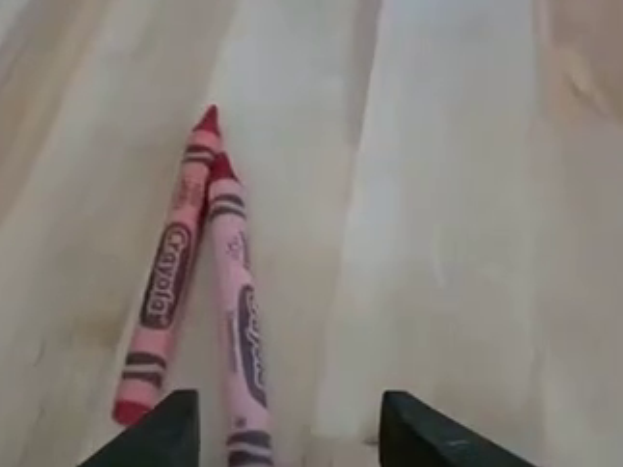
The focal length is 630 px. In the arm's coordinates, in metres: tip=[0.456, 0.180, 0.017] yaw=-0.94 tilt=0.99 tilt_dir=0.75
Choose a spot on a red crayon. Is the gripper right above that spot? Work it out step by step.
Red crayon: pixel (249, 442)
Spot straight below the gripper: (308, 460)
Error right in the image ≈ -0.010 m
Error up in the image ≈ 0.001 m
Image right, in the arm's axes = (cos(yaw), sin(yaw)) = (cos(-0.94), sin(-0.94)) = (0.590, -0.808)
Image up, in the arm's axes = (-sin(yaw), cos(yaw)) = (0.808, 0.590)
Move = error right × image right + error up × image up = -0.010 × (0.590, -0.808) + 0.001 × (0.808, 0.590) = (-0.005, 0.009) m
New position = tip + move = (0.456, 0.180) + (-0.005, 0.009) = (0.451, 0.189) m
Distance to move = √((-0.005)² + 0.009²) = 0.010 m
Lined up (within 0.02 m)? 0.010 < 0.02, so yes
